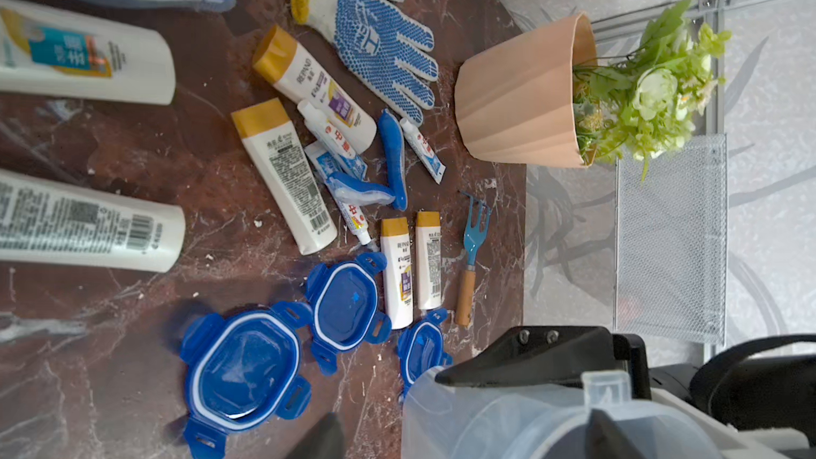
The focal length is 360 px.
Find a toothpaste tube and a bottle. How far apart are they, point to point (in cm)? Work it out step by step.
Toothpaste tube: at (413, 135), depth ≈ 44.2 cm
Bottle: at (263, 124), depth ≈ 27.3 cm
Gap in the image plane ≈ 9.7 cm
Depth gap = 44.2 − 27.3 = 16.9 cm
Distance = √(gap in the image plane² + depth gap²) = √(9.7² + 16.9²) = 19.5 cm
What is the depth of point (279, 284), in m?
0.310
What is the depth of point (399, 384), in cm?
45.0
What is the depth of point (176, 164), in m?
0.244
